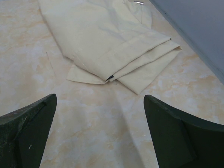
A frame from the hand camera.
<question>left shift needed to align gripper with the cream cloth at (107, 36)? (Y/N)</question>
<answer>N.</answer>
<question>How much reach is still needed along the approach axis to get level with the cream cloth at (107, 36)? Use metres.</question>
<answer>0.136 metres.</answer>
